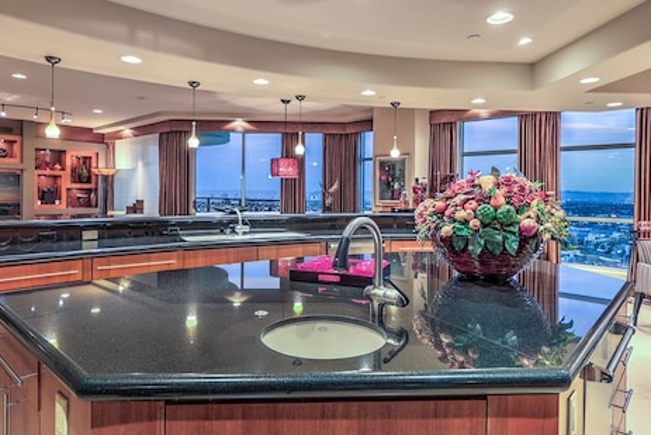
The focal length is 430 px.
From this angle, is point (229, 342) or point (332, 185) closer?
point (229, 342)

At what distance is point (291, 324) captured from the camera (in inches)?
58.2

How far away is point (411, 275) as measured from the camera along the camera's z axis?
230 centimetres

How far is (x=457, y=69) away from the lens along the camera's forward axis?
4222mm

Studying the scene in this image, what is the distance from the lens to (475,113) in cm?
664

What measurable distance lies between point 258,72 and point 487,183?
241 centimetres

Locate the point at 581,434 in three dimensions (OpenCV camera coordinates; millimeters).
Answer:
(722, 607, 1272)

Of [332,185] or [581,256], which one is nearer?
[581,256]

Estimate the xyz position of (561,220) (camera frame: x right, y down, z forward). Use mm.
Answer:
(1057, 8, 1949)

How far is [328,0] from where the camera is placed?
2.55 m

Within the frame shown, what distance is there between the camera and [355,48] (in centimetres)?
391

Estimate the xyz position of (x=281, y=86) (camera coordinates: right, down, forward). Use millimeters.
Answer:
(-434, -1303, 4219)

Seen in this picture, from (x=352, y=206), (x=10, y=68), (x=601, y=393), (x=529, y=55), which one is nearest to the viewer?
(x=601, y=393)

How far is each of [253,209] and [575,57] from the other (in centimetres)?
639

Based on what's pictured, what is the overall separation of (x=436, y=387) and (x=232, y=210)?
13.7ft

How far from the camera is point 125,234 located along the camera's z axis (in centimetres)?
406

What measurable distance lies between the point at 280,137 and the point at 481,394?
25.5ft

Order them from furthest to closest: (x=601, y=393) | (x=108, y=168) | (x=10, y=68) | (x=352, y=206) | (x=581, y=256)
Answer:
1. (x=108, y=168)
2. (x=352, y=206)
3. (x=581, y=256)
4. (x=10, y=68)
5. (x=601, y=393)

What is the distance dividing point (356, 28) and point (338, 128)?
5129 millimetres

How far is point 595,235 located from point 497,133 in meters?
2.07

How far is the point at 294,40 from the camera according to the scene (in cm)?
365

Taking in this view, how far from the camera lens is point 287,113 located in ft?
25.4
